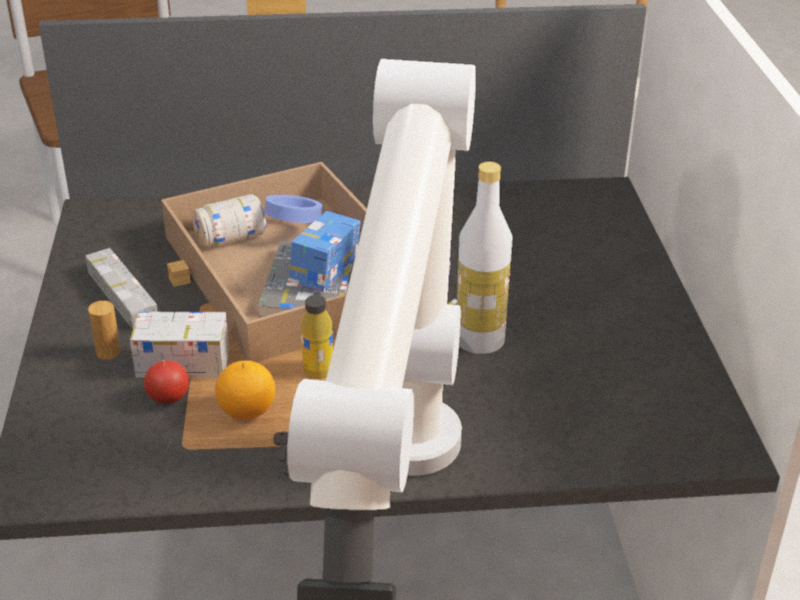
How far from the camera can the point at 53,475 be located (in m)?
1.591

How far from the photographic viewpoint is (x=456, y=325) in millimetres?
1507

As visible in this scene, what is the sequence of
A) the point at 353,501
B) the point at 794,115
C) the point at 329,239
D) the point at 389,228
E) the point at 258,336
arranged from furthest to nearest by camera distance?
1. the point at 329,239
2. the point at 258,336
3. the point at 794,115
4. the point at 389,228
5. the point at 353,501

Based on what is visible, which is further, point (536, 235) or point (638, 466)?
point (536, 235)

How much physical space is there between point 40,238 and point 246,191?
1492mm

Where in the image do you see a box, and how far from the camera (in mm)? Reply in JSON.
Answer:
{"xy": [181, 342], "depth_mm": 1722}

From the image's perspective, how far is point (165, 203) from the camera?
6.643 ft

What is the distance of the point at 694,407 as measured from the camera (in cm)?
171.4

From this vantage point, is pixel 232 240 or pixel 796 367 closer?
pixel 796 367

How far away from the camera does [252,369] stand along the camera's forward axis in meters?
1.656

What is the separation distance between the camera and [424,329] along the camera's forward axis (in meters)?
1.494

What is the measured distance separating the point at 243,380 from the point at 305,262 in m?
0.295

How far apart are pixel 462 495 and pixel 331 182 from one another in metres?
0.749

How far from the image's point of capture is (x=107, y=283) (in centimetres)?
190.1

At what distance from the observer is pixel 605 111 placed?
2.280 metres

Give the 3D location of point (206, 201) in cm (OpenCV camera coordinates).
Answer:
(-33.6, -17.1, 207.2)

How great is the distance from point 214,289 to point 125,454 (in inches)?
13.44

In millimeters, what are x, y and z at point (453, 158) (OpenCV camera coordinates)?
(65, -171, 1443)
